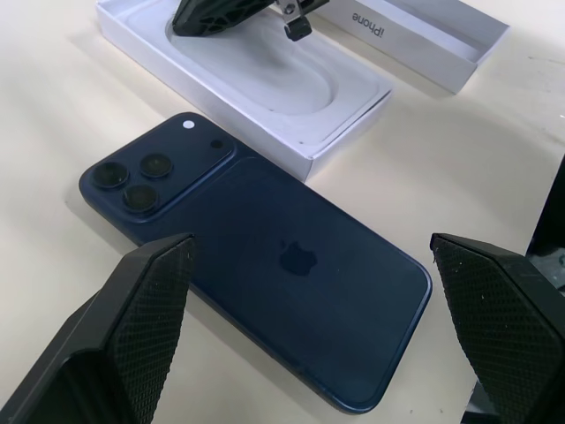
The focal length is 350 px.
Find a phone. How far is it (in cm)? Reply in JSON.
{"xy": [330, 299], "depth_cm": 14.8}
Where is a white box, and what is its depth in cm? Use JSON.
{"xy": [298, 99], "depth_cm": 21.8}
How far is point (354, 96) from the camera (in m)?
0.220
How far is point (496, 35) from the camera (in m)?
0.292
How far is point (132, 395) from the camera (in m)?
0.063
